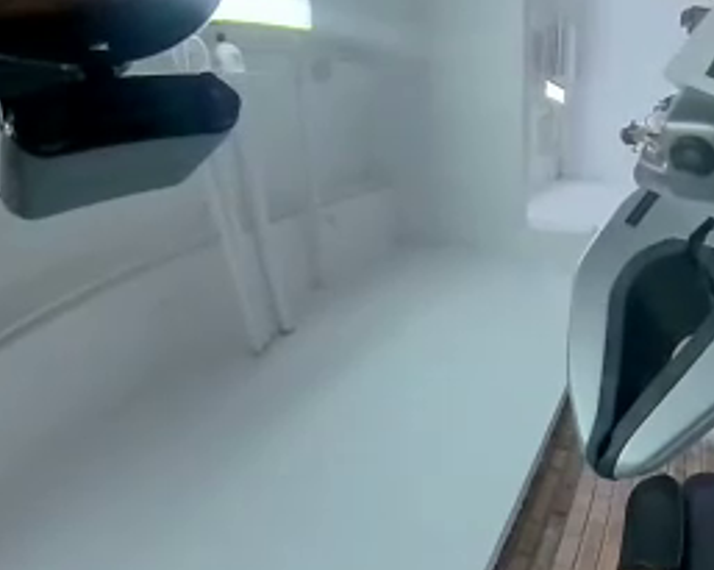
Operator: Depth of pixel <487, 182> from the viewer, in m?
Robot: 3.054
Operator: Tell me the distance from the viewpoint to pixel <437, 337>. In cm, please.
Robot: 185.9
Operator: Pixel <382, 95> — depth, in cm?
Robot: 316.8
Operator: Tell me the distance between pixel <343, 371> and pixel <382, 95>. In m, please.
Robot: 2.276
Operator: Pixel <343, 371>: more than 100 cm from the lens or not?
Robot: yes
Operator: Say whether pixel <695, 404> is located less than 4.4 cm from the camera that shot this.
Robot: no
